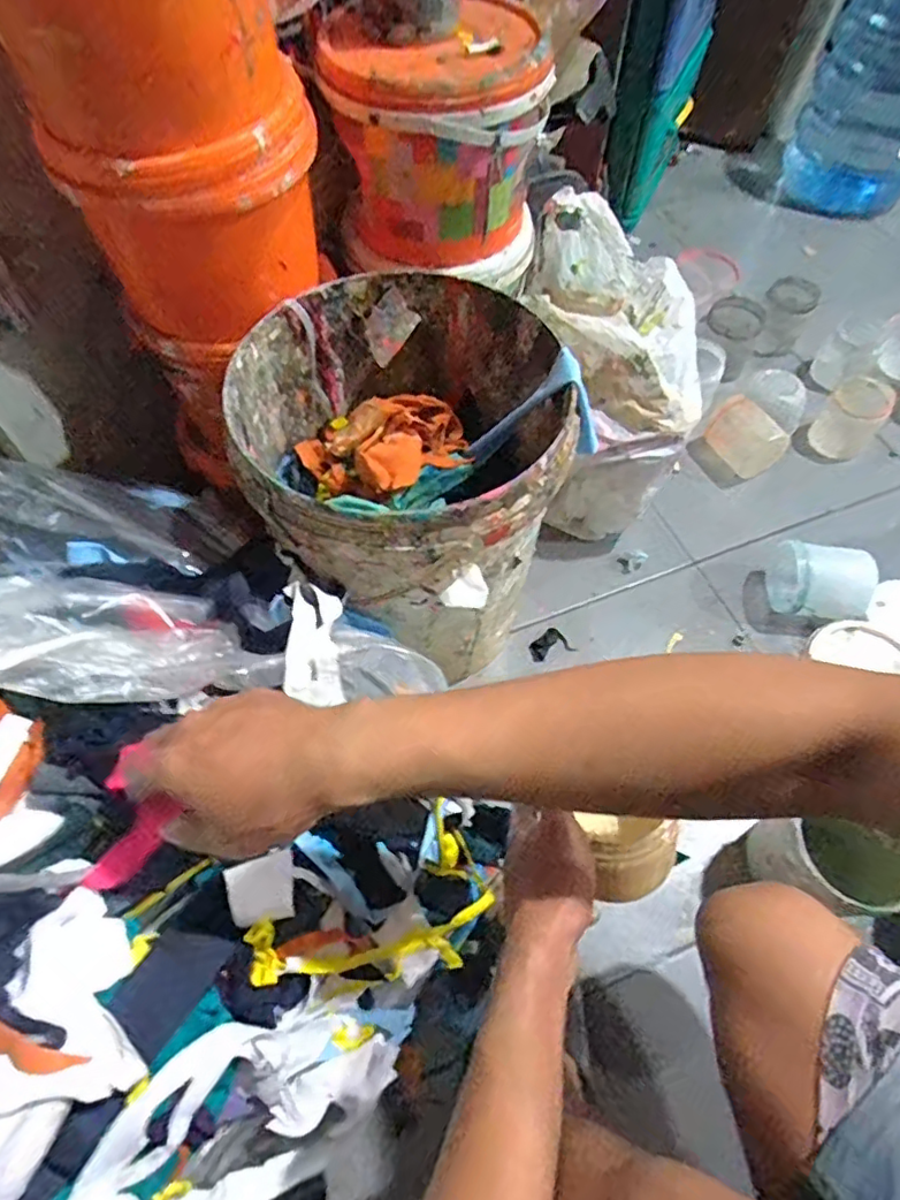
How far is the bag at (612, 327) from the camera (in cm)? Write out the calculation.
Opposite edges: (547, 201), (696, 425)
Real size: about 32.1 cm
Size in the image = sqrt((696 - 547)^2 + (425 - 201)^2) = 269 px
Focal length: about 650 px
Depth = focal length * real size / size in the image = 650 * 32.1 / 269 = 77.6 cm
